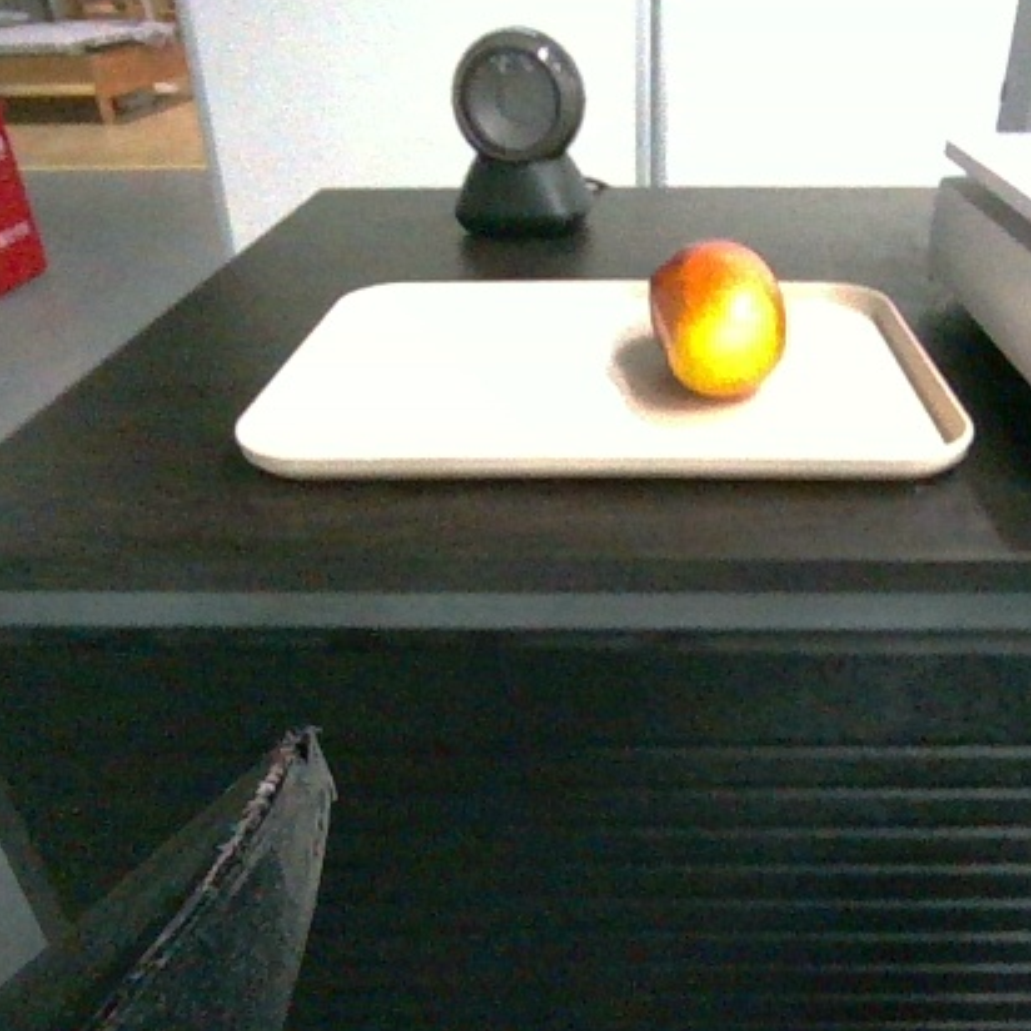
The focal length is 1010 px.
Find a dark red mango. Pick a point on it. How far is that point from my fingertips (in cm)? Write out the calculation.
Where the fingertips would meet: at (727, 763), depth ≈ 10.0 cm
Dark red mango: at (716, 321), depth ≈ 43.9 cm
Ahead = object depth − fingertip depth = 43.9 − 10.0 = 33.9 cm
Right of the fingertips ≈ 2.5 cm
Down from the fingertips ≈ -11.6 cm
Distance = √(ahead² + right² + down²) = √(33.9² + 2.5² + (-11.6)²) = 35.9 cm
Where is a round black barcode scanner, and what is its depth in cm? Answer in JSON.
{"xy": [519, 136], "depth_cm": 70.7}
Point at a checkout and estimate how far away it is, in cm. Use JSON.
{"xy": [569, 541], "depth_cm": 36.5}
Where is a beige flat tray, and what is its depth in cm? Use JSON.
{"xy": [469, 391], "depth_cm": 47.9}
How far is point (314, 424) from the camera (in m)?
0.446
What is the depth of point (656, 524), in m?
0.374
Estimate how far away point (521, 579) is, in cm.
35.8
